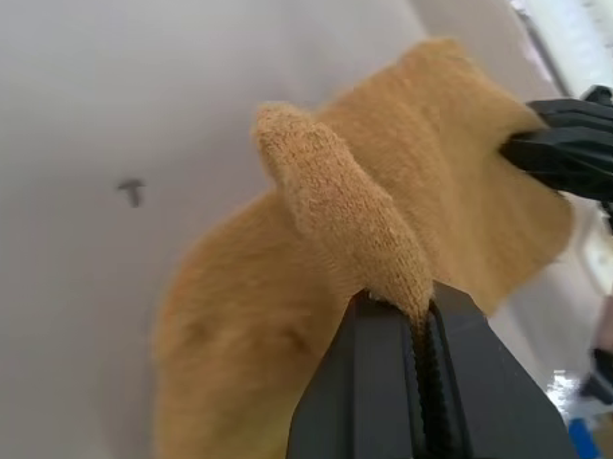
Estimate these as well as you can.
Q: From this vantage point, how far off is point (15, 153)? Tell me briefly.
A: 126 millimeters, roughly.
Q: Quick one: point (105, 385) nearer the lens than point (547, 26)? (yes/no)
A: Yes.
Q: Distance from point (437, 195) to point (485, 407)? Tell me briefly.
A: My estimate is 82 millimeters.
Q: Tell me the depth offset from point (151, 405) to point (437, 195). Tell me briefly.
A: 21 millimeters more distance.
